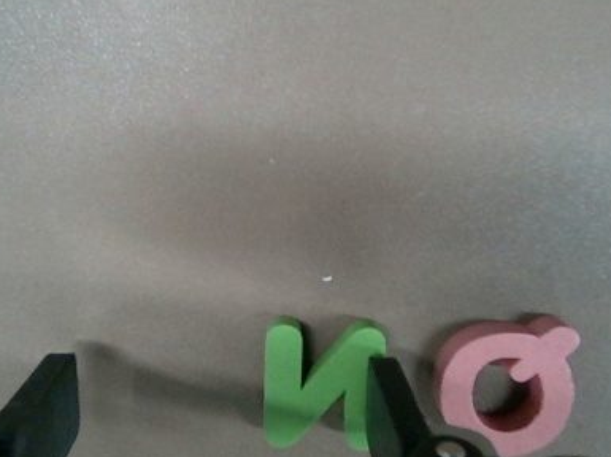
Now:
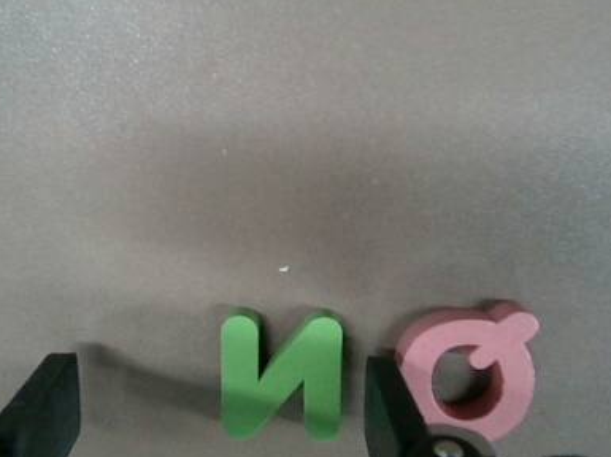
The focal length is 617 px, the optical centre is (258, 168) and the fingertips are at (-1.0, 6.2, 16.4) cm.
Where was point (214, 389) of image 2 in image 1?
[257, 397]
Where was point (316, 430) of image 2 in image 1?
[356, 439]
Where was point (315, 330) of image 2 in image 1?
[358, 340]
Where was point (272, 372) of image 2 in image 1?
[314, 380]
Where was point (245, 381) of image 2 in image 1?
[287, 389]
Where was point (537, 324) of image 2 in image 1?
[578, 339]
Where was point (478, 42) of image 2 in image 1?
[526, 58]
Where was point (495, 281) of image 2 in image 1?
[536, 295]
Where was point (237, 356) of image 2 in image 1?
[280, 364]
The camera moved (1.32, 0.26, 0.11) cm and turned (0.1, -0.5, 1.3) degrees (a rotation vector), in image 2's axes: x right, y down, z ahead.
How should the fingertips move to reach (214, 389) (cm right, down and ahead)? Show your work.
Match in image 1: (257, 397)
Lens distortion: small
With the camera's turn undone = (257, 397) rotated by (-0.1, 0.5, -1.3) degrees = (268, 398)
Disparity in x = 268 - 214 = 54 px
Pixels from centre = 268 - 258 = 10 px
Depth = (focal length × move right - pixels from centre × move ahead) / disparity = (617 × 1.32 - 10 × 0.11) / 54 = (814.44 - 1.1) / 54 = 813.34 / 54 = 15.1 cm
Right of the camera = (x - centre x) × depth / focal length = (214 - 258) × 15.1 / 617 = -1.1 cm
Down from the camera = (y - centre y) × depth / focal length = (389 - 168) × 15.1 / 617 = 5.4 cm
Offset = (right, down, depth) - fingertips = (-1.1, 5.4, 15.1) - (-1.0, 6.2, 16.4) = (-0.1, -0.8, -1.3) cm
Between the fingers? yes
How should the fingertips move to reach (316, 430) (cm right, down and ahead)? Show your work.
Match in image 1: (356, 439)
Lens distortion: small
With the camera's turn undone = (356, 439) rotated by (-0.1, 0.5, -1.3) degrees = (368, 438)
Disparity in x = 368 - 316 = 52 px
Pixels from centre = 368 - 258 = 110 px
Depth = (focal length × move right - pixels from centre × move ahead) / disparity = (617 × 1.32 - 110 × 0.11) / 52 = (814.44 - 12.1) / 52 = 802.34 / 52 = 15.4 cm
Right of the camera = (x - centre x) × depth / focal length = (316 - 258) × 15.4 / 617 = 1.4 cm
Down from the camera = (y - centre y) × depth / focal length = (430 - 168) × 15.4 / 617 = 6.5 cm
Offset = (right, down, depth) - fingertips = (1.4, 6.5, 15.4) - (-1.0, 6.2, 16.4) = (2.4, 0.3, -1.0) cm
Between the fingers? maybe
